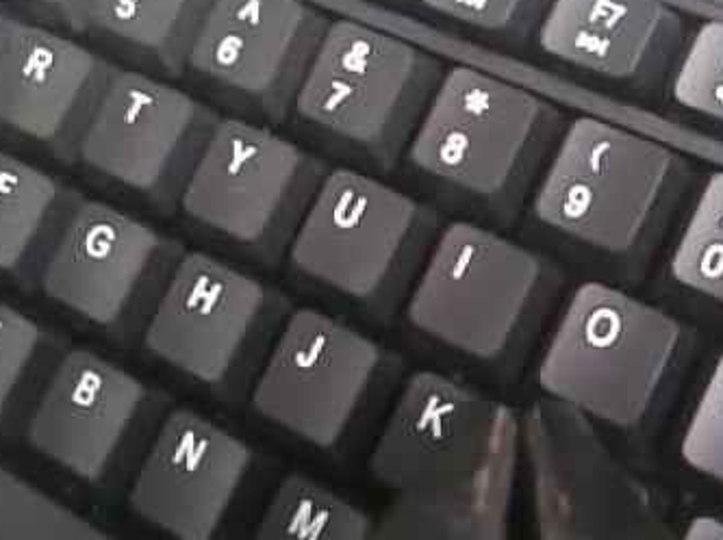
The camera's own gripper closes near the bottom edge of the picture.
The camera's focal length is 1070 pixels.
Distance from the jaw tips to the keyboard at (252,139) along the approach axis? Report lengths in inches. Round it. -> 2 inches
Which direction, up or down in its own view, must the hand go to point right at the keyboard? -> Up
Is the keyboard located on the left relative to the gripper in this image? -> Yes
